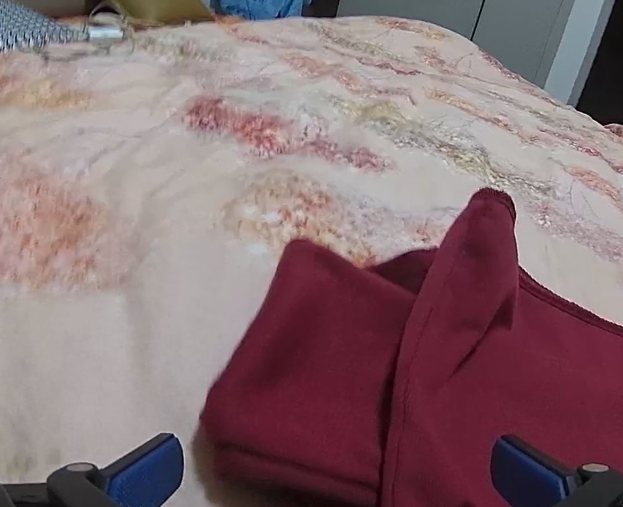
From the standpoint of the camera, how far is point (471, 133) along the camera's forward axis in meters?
0.692

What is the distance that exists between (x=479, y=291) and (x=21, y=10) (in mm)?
1139

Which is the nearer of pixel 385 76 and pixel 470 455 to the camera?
pixel 470 455

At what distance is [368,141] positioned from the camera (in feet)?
1.736

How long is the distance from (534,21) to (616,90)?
1.703 meters

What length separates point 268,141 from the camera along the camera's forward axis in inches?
19.07

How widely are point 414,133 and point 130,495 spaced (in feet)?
1.844

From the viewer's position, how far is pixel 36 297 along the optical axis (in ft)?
0.758

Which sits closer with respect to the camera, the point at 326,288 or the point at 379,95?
the point at 326,288

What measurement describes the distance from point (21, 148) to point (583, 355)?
46.6 cm

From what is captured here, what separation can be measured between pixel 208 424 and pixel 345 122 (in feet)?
1.540

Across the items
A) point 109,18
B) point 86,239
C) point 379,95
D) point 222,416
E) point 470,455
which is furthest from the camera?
point 109,18

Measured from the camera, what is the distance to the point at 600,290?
384 mm

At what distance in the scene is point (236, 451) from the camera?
6.49 inches

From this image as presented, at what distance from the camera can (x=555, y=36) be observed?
92.07 inches

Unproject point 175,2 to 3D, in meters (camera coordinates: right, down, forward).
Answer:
(-0.469, -0.873, 1.467)

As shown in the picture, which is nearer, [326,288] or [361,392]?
[361,392]

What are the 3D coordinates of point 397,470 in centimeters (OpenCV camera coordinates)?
(3.2, 8.1, 16.8)

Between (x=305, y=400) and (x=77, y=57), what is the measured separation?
63.5cm

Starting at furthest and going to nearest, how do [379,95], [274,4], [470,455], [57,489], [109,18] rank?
1. [274,4]
2. [109,18]
3. [379,95]
4. [470,455]
5. [57,489]

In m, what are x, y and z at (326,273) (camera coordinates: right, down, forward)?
(0.008, 0.011, 0.256)

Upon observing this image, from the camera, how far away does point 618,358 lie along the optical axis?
285mm

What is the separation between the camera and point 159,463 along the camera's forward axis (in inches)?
4.56
